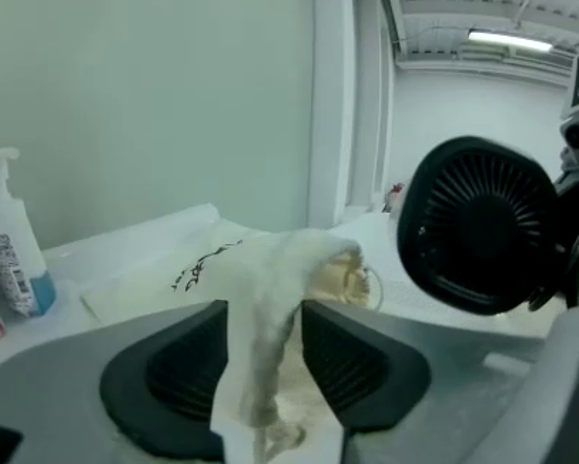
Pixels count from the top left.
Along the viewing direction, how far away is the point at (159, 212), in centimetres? approximately 43.3 centimetres
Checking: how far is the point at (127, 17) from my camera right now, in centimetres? approximately 22.1 centimetres
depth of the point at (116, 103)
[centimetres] approximately 28.2 centimetres
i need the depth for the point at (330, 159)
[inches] approximately 41.3 inches
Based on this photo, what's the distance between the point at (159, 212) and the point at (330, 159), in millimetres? approximately 862 millimetres
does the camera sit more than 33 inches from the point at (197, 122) nope
